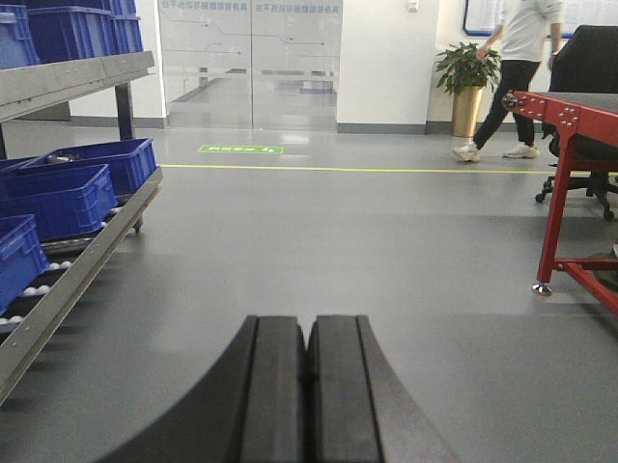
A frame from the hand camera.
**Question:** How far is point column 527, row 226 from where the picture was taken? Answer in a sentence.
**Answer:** The distance between the lens and point column 527, row 226 is 263 centimeters.

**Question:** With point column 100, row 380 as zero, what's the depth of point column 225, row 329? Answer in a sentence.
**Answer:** The camera's distance to point column 225, row 329 is greater than its distance to point column 100, row 380 by 25 centimeters.

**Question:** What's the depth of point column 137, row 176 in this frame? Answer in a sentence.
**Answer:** The camera is separated from point column 137, row 176 by 198 centimeters.

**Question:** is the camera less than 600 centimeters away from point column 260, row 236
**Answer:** yep

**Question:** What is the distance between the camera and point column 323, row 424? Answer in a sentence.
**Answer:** By my estimate, point column 323, row 424 is 8 centimeters from the camera.

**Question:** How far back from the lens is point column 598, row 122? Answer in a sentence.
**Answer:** Seen from the camera, point column 598, row 122 lies at a depth of 164 centimeters.

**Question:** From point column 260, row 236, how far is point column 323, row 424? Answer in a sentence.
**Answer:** The direct distance between point column 260, row 236 and point column 323, row 424 works out to 232 centimeters.

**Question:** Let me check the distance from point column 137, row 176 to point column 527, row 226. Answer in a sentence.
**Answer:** The vector from point column 137, row 176 to point column 527, row 226 has a length of 205 centimeters.

